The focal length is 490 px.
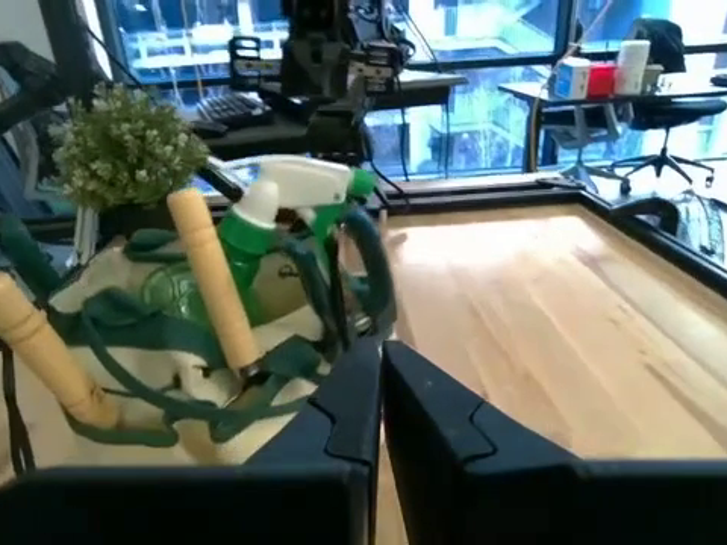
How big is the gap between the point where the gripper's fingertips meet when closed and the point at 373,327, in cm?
17.6

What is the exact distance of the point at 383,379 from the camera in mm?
89

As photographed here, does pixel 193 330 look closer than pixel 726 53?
Yes

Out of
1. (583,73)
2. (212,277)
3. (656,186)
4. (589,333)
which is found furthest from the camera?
(656,186)

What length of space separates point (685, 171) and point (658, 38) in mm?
950

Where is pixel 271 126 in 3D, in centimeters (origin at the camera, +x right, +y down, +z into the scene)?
(-22.0, -34.8, 116.3)

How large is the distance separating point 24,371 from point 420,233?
485 mm

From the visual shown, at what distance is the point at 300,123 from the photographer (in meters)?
1.170

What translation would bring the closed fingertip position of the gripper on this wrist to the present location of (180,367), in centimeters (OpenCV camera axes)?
(-9.7, 2.9, 13.2)

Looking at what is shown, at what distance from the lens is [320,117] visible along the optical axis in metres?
0.700

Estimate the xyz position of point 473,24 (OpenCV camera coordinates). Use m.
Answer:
(0.765, -1.740, 3.484)

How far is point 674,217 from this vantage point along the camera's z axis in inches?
26.24

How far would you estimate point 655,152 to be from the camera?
3.581 metres

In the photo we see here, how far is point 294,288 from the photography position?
28.8 cm

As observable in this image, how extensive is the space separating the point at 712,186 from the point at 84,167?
12.832ft

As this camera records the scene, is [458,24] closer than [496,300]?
No

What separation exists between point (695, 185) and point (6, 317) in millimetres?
4093

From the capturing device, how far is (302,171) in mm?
272

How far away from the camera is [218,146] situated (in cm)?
107.9

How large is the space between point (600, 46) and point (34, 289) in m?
4.125

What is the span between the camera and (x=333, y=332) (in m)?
0.271

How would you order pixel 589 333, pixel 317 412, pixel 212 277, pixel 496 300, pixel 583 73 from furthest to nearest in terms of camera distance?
pixel 583 73 > pixel 496 300 > pixel 589 333 > pixel 212 277 > pixel 317 412

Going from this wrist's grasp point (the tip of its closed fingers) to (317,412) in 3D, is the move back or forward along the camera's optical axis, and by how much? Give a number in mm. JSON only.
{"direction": "back", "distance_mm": 39}

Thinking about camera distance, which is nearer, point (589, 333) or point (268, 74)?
point (589, 333)

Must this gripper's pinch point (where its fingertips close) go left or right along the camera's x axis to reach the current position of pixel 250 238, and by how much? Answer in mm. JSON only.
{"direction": "left", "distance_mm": 69}

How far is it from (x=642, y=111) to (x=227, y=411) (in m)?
3.403

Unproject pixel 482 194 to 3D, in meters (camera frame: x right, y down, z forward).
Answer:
(0.187, -0.123, 0.790)
